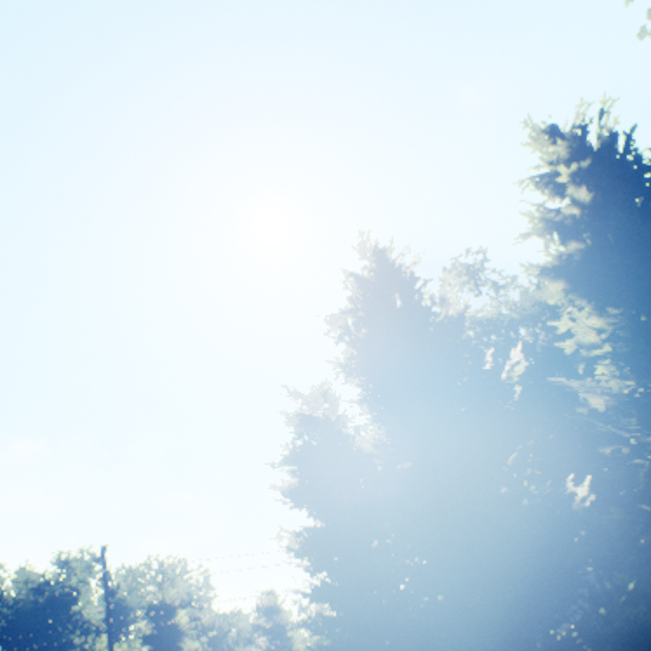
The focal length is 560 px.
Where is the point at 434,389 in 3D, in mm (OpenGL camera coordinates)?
(2531, -1526, -12654)

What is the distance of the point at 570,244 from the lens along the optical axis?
388 inches

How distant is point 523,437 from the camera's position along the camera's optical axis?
1155 inches

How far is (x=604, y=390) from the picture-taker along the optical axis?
8.57 meters

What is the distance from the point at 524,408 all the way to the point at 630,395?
21.7 metres

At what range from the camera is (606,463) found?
32.3m

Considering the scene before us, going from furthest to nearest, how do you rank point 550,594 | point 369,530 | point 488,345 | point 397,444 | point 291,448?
point 488,345 > point 291,448 > point 369,530 > point 397,444 > point 550,594

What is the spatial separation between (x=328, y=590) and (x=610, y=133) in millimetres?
11751

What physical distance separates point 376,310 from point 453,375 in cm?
231

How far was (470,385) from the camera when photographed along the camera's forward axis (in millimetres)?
11315

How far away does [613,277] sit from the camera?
8977 mm

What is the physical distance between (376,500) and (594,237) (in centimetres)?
639

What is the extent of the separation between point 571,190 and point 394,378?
17.0 ft

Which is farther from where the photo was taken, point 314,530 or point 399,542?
point 314,530

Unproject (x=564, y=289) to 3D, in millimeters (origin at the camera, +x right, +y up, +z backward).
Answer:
(4373, 583, -10183)

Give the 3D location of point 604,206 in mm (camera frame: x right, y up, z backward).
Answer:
(4784, 1956, -9733)

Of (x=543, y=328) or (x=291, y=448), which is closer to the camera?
(x=291, y=448)

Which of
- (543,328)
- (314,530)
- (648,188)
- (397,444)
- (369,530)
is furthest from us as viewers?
(543,328)

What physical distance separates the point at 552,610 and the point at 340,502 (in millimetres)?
5474

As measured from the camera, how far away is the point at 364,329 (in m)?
14.5

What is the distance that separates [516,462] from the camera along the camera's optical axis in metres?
11.0

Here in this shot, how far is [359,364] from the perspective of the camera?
1319 cm

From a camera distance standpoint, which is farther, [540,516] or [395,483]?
[395,483]
